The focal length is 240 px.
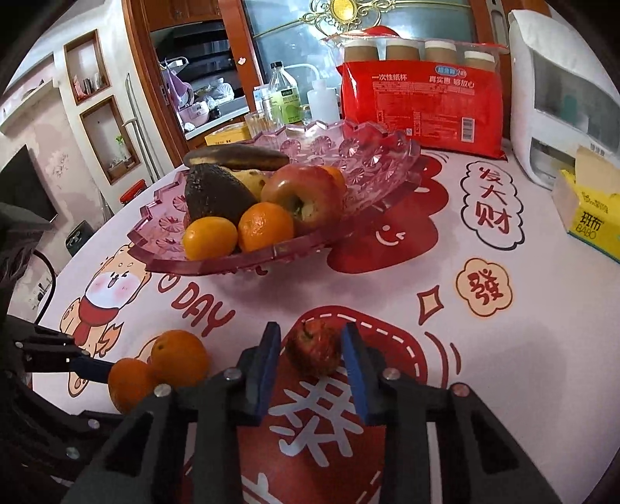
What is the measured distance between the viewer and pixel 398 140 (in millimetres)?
192

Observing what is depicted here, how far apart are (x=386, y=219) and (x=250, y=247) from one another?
136 mm

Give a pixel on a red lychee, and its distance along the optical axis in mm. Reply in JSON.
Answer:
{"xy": [316, 351], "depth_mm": 115}

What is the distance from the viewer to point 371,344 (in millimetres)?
136

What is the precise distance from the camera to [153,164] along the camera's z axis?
4.036ft

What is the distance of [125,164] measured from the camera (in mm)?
1191

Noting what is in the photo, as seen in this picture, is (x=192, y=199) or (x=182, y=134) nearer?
(x=192, y=199)

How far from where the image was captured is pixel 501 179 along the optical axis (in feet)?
0.779

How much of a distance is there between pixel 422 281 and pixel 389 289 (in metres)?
0.027

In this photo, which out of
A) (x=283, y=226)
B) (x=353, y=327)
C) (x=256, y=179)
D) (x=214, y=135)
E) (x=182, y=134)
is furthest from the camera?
(x=182, y=134)

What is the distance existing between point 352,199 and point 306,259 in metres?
0.075

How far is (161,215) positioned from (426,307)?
251mm

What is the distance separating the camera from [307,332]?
0.120 m

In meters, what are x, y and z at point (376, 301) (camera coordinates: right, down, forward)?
(0.045, 0.024, 0.157)

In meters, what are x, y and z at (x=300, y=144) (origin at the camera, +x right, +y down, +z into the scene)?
(-0.013, -0.165, 0.288)

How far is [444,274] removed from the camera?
6.27 inches

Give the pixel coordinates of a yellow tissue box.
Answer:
(593, 216)

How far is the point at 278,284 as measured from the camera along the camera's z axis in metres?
0.186

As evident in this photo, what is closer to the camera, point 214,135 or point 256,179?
point 256,179

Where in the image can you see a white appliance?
[561, 97]
